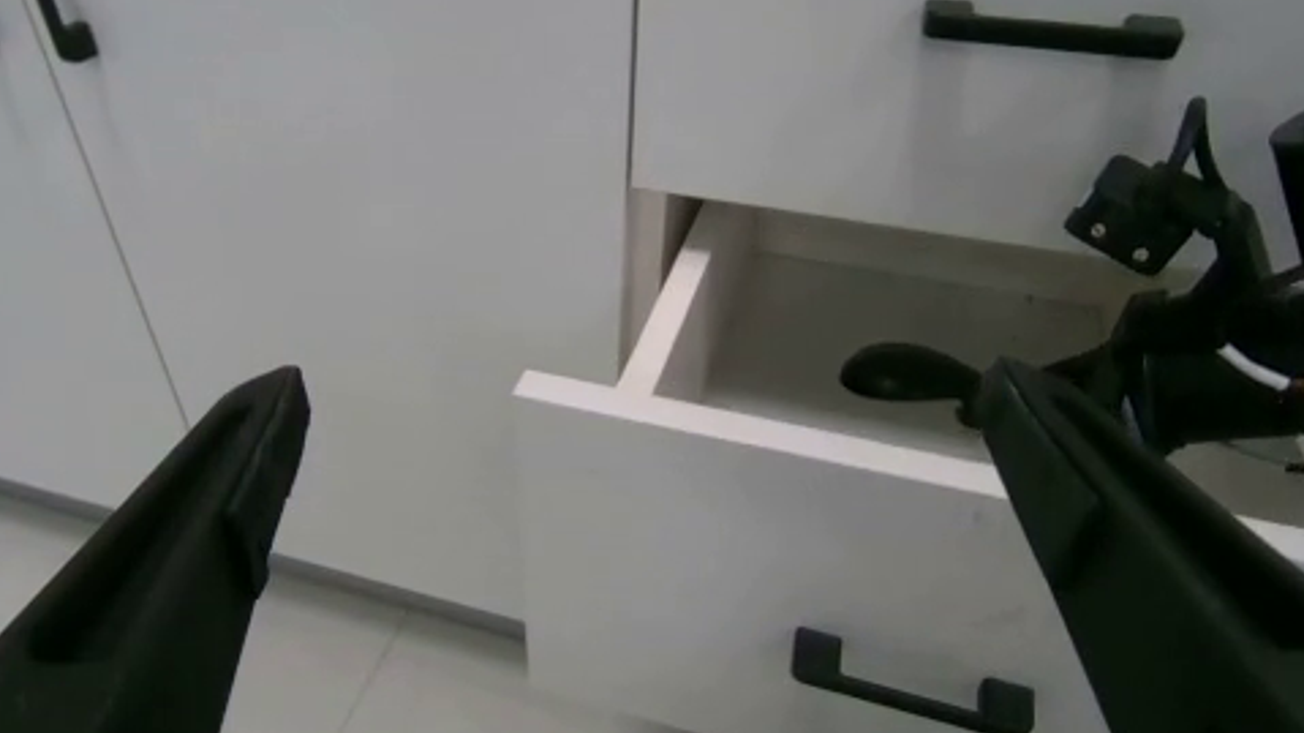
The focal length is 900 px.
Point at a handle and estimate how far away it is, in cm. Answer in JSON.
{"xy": [1147, 36], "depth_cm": 37.3}
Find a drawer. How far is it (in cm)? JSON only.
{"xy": [755, 505], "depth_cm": 36.7}
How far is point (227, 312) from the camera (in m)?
0.654
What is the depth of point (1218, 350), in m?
0.354
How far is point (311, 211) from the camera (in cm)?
57.7
